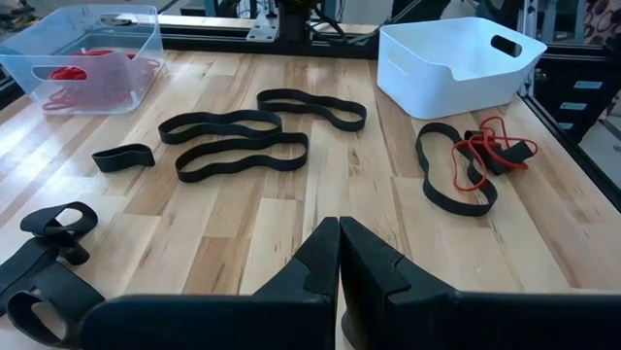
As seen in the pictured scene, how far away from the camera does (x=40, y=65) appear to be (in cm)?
35.1

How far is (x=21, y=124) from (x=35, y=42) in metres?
0.116

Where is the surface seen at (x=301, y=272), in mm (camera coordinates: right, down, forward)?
(-2, 20, 66)

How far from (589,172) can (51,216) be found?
1.745ft

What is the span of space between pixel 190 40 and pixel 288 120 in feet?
0.958

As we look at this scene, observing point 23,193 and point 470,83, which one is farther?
point 470,83

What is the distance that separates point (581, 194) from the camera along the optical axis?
0.328m

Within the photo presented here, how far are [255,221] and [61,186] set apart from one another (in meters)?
0.204

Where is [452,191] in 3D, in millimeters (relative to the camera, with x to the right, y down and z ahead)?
(146, 14, 326)

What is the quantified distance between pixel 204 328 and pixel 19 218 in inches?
13.98

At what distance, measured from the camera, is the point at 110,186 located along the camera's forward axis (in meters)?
0.316

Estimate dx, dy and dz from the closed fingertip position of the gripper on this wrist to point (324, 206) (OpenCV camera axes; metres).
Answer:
(0.002, 0.009, 0.197)

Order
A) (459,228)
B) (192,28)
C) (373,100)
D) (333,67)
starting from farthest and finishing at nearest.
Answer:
(192,28) > (333,67) > (373,100) > (459,228)

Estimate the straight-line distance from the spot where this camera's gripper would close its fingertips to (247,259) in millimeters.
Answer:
171

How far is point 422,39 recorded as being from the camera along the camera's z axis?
479 mm

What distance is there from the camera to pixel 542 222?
0.299 meters

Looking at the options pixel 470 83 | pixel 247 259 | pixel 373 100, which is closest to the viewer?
pixel 247 259

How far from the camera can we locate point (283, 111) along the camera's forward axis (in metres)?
0.425

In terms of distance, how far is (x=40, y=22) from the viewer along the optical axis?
1.375 feet

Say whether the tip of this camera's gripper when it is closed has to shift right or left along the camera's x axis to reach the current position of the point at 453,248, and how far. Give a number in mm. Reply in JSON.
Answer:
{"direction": "right", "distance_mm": 114}

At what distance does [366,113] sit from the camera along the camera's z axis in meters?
0.405

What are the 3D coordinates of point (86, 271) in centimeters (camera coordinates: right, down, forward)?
(-18.0, 7.5, 24.7)

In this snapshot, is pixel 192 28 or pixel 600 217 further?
pixel 192 28

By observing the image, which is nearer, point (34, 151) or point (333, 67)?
point (34, 151)

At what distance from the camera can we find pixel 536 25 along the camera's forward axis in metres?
0.478

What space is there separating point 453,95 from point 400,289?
1.306ft

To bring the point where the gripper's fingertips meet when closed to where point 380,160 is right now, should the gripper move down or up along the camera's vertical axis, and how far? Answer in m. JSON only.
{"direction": "up", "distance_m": 0.038}
